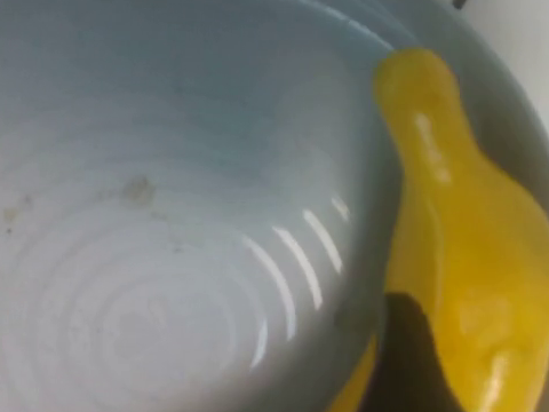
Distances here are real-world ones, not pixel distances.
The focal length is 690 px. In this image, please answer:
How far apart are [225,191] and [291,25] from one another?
3.9cm

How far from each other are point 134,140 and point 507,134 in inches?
3.29

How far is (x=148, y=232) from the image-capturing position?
160mm

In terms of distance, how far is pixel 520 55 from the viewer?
0.530 ft

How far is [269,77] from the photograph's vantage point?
0.497ft

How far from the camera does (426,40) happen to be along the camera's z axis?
149mm

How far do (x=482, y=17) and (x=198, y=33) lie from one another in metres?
0.063

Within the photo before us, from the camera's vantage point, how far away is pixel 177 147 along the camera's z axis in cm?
15.4

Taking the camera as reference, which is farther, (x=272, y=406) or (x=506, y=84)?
(x=272, y=406)

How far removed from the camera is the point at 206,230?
162 mm

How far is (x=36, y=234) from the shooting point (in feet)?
0.511

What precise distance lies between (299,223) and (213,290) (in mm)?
26

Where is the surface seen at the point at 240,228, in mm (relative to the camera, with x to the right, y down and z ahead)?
(-8, 5, 163)

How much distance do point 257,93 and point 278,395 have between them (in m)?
0.079

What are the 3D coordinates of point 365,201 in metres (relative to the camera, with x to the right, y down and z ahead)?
(0.022, -0.001, 0.165)

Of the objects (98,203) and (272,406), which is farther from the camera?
(272,406)

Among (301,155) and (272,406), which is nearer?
(301,155)

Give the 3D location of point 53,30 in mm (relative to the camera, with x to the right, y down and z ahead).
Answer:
(-44, -35, 141)

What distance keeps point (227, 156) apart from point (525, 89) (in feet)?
0.238

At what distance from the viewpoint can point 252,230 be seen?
6.43 inches

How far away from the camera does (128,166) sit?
0.154 metres
